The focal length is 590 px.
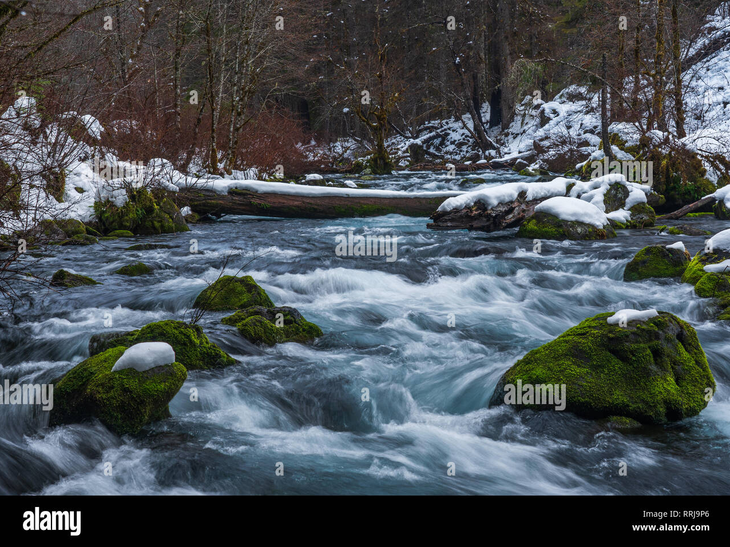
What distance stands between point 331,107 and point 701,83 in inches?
638

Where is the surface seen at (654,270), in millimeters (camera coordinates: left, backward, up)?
(-4265, -8648, 42)

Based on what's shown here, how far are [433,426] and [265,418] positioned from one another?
1.36m

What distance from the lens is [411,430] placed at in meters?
4.70

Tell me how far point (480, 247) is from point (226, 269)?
453 centimetres

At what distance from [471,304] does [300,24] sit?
14.7 m

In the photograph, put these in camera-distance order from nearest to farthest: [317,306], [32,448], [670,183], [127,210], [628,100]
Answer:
[32,448] < [317,306] < [127,210] < [670,183] < [628,100]

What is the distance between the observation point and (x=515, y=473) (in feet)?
13.0

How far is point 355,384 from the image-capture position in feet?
17.5

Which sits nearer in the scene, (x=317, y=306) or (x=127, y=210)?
(x=317, y=306)

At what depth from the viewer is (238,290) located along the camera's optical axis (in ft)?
22.9

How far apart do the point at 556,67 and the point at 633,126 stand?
1726 centimetres

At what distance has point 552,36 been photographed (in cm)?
3197

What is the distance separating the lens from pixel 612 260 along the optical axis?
383 inches

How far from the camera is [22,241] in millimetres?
5268

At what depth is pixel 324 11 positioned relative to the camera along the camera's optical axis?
33.0 meters

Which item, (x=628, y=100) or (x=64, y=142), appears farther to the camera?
(x=628, y=100)

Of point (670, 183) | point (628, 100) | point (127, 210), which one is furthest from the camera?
point (628, 100)

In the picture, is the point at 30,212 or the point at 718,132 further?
the point at 718,132

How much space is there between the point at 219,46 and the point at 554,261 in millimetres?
11743

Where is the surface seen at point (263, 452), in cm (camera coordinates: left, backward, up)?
(72, -417, -127)

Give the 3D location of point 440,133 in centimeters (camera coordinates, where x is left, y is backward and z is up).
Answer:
(-410, -3182, 758)

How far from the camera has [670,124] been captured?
16.8 meters
